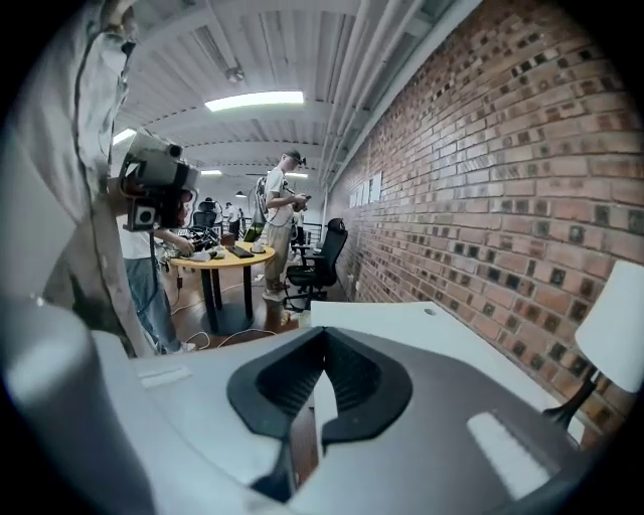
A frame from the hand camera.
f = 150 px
(1) How far from the camera would you say the spot at (303,116) is? Round it.
Solution: 6 feet.
(2) What distance is the spot at (207,173) from the camera at? Round it.
Solution: 12 feet.
(3) Any idea how far the spot at (237,167) is from the spot at (397,256)? Round it.
Solution: 17 feet.
(4) distance camera the spot at (253,175)
Round it.
Solution: 14 feet.
(5) Is the spot at (419,315) less than 3 feet away from where the picture was taken?
Solution: Yes.
